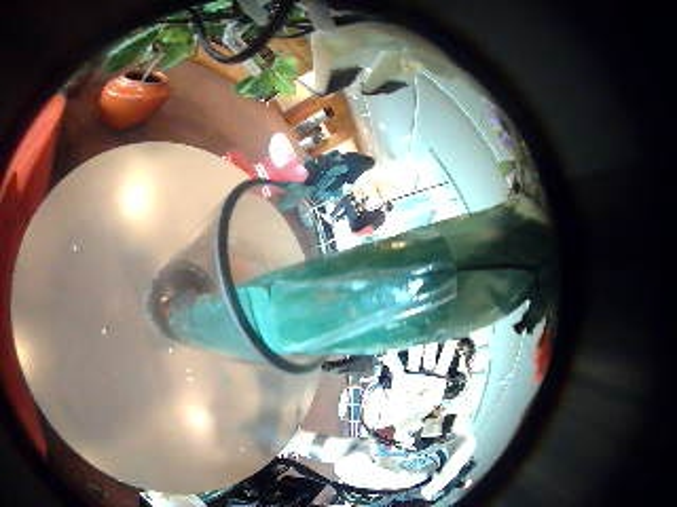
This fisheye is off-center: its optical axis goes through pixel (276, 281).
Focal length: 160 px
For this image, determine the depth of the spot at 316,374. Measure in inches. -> About 20.9 in.
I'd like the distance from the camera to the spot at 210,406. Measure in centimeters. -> The spot at 210,406 sits about 23.3 cm away.
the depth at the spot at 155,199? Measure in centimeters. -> Somewhere near 24.1 cm.
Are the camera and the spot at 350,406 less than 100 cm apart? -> No
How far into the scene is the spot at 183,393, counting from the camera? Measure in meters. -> It's 0.206 m away.
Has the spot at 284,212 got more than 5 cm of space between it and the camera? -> Yes
